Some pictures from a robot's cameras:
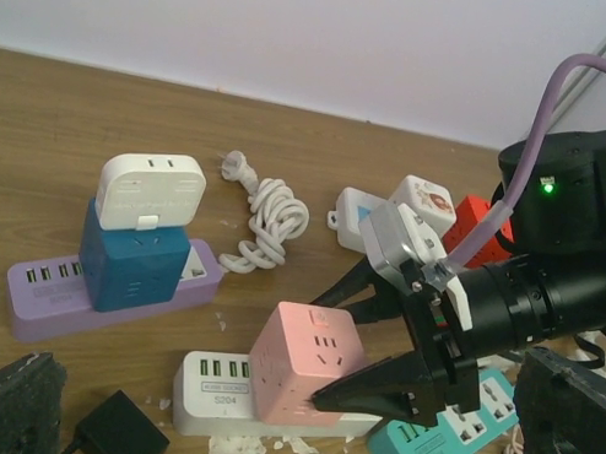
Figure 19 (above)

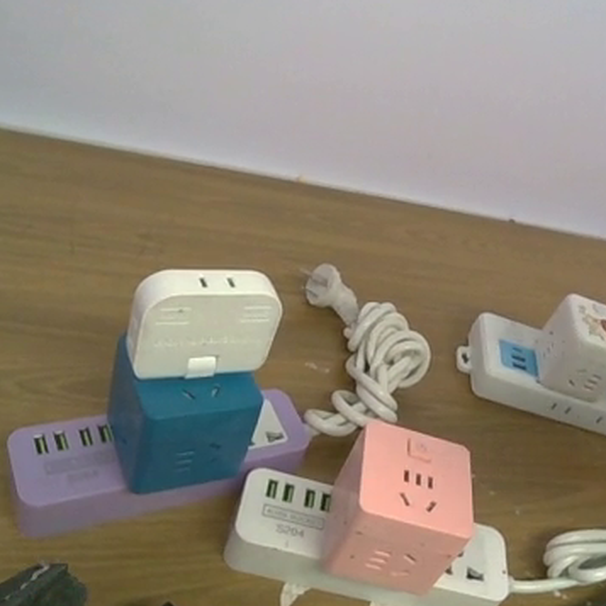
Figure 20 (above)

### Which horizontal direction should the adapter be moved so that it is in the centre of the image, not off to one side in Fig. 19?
right

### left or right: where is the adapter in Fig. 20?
left

